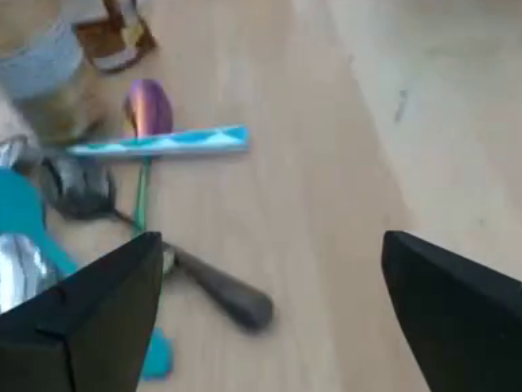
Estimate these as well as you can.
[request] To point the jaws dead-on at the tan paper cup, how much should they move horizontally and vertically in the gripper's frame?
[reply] Move 12.4 centimetres left and 4.6 centimetres up.
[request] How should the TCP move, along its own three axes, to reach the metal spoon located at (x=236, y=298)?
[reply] 0.8 centimetres left, 6.6 centimetres down and 6.9 centimetres forward, relative to the hand.
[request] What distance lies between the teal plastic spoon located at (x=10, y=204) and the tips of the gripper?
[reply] Something like 20.8 centimetres.
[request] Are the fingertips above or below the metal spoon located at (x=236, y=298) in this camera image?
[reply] The fingertips appear above the metal spoon located at (x=236, y=298) in the camera image.
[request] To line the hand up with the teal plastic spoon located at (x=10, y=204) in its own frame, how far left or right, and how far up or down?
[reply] To center the teal plastic spoon located at (x=10, y=204) on the tool axis, the gripper moves 14.3 centimetres left and 5.3 centimetres down.
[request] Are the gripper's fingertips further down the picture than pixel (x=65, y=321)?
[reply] No.
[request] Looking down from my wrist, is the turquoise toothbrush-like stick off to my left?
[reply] yes
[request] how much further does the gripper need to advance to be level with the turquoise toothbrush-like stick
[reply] Close to 16.5 centimetres.
